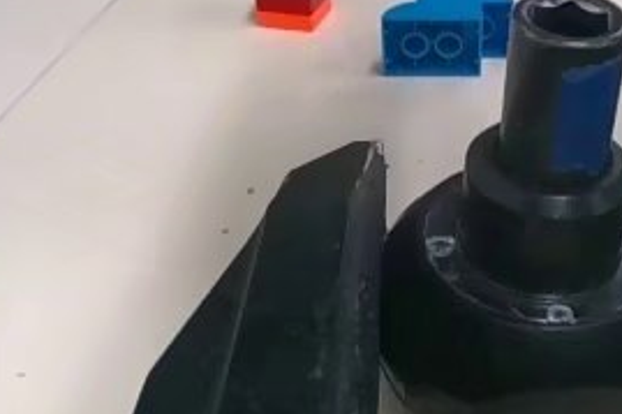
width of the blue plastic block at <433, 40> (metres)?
About 0.045 metres across.
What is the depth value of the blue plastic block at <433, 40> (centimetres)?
It's 42.5 centimetres away.
